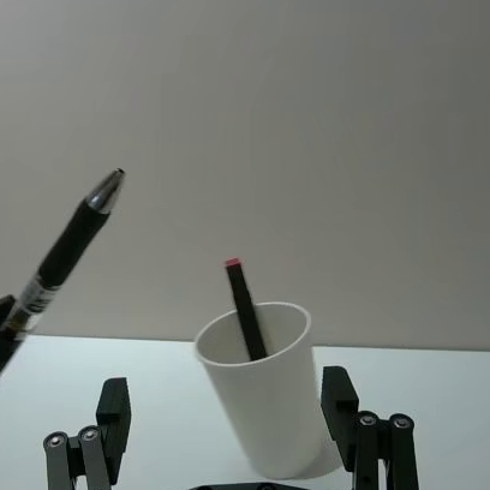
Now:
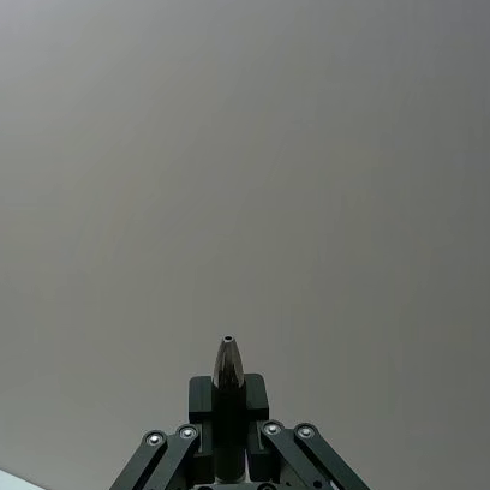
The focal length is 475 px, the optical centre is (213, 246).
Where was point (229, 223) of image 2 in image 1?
[190, 55]
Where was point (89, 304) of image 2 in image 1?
[89, 167]
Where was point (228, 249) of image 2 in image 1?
[194, 78]
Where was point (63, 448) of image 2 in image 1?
[97, 299]
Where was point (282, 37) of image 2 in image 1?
out of view
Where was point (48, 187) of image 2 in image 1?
[27, 71]
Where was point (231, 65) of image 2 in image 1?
out of view
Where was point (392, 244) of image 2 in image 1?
[321, 31]
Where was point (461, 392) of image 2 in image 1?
[392, 137]
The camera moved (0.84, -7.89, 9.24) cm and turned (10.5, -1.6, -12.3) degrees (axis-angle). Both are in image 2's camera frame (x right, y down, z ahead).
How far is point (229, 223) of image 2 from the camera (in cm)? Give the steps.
In image 1: (190, 55)
Lens distortion: small
With the camera's turn undone = (190, 55) rotated by (-10.5, 1.6, 12.3) degrees = (234, 150)
Disparity in y = 150 - 223 = -73 px
Pixels from centre = 150 - 246 = -96 px
Depth = (focal length × move down - pixels from centre × move ahead) / disparity = (475 × (-7.89) - (-96) × 9.24) / (-73) = (-3747.75 - (-887.04)) / (-73) = -2860.71 / (-73) = 39.2 cm
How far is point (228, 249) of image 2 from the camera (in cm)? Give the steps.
In image 1: (194, 78)
Lens distortion: small
With the camera's turn undone = (194, 78) rotated by (-10.5, 1.6, 12.3) degrees = (233, 172)
Disparity in y = 172 - 249 = -77 px
Pixels from centre = 172 - 246 = -74 px
Depth = (focal length × move down - pixels from centre × move ahead) / disparity = (475 × (-7.89) - (-74) × 9.24) / (-77) = (-3747.75 - (-683.76)) / (-77) = -3063.99 / (-77) = 39.8 cm
